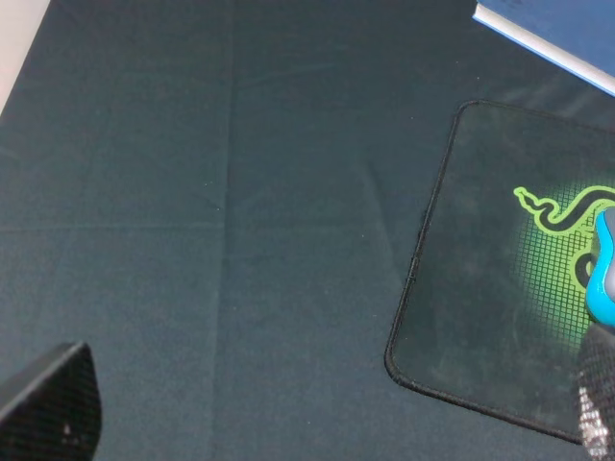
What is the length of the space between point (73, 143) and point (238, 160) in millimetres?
129

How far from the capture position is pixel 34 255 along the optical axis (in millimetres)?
401

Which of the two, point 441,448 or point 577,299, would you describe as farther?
point 577,299

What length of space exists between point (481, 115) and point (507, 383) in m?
0.216

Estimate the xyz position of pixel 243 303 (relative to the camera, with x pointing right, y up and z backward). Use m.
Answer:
(-0.042, -0.049, -0.383)

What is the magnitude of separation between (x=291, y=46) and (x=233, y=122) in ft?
0.322

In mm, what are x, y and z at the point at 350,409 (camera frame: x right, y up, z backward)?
(25, -107, -346)

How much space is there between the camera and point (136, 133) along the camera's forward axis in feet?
1.509

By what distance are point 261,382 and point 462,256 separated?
0.522 ft

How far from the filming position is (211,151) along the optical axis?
1.476 feet

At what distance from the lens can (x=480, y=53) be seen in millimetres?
506

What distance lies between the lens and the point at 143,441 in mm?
337

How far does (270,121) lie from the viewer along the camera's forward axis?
46.6 centimetres

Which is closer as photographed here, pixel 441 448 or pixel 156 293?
pixel 441 448

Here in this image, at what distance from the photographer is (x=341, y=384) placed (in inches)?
13.93

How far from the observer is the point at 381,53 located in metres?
0.507

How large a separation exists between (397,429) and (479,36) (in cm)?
35.1

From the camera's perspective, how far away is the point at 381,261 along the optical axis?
0.398 metres

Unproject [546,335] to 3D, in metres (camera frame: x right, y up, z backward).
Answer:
(0.150, -0.067, -0.369)

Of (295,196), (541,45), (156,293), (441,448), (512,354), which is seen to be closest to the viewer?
(441,448)

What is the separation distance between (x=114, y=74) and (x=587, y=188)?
38.5cm

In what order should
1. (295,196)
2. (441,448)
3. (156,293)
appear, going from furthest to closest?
1. (295,196)
2. (156,293)
3. (441,448)
